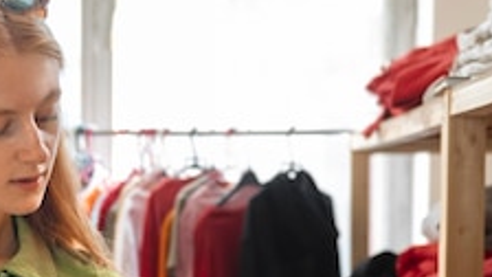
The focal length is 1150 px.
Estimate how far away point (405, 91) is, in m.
2.520
